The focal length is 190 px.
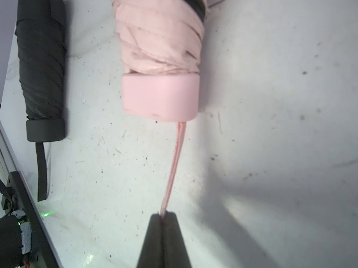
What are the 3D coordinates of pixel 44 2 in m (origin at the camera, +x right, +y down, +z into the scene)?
(-0.141, -0.128, 0.172)

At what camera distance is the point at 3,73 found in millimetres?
371

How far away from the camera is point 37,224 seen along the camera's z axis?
0.789 feet

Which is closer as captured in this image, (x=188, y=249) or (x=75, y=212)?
(x=188, y=249)

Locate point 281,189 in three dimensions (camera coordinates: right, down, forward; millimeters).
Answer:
(47, 23, 93)

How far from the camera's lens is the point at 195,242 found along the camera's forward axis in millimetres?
119

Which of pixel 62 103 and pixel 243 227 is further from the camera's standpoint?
pixel 62 103

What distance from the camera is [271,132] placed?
94mm

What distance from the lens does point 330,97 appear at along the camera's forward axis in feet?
0.269

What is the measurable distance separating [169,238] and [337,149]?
0.076m

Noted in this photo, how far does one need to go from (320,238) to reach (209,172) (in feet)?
0.172

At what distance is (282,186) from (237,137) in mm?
29

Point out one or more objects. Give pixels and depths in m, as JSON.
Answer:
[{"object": "pink umbrella", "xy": [159, 43], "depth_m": 0.074}]

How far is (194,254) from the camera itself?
120mm

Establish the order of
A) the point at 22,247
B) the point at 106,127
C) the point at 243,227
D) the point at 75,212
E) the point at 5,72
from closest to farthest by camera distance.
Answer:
the point at 243,227 < the point at 106,127 < the point at 75,212 < the point at 22,247 < the point at 5,72

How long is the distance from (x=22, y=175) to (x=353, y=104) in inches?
15.13

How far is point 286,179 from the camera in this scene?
92mm

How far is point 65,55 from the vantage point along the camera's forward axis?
0.200m
